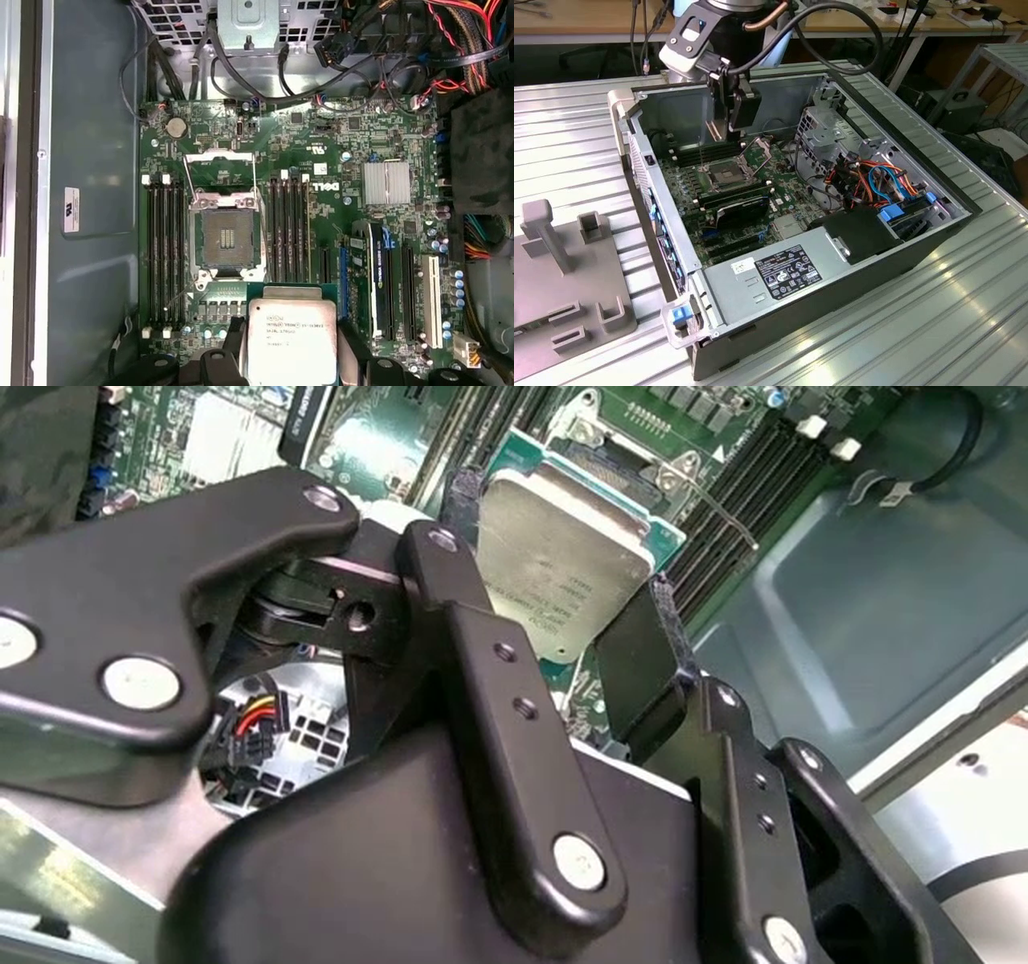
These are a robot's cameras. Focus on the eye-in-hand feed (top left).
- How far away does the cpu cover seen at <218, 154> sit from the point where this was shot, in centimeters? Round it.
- Somewhere near 27 centimeters.
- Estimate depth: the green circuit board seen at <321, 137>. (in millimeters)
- Somewhere near 323 millimeters.
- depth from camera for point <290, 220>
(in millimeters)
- The camera is 316 millimeters from point <290, 220>.
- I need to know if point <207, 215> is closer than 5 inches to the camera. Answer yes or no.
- No.
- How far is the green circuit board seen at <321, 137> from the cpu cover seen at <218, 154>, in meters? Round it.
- Roughly 0.11 meters.
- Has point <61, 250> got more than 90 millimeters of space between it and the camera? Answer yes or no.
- Yes.
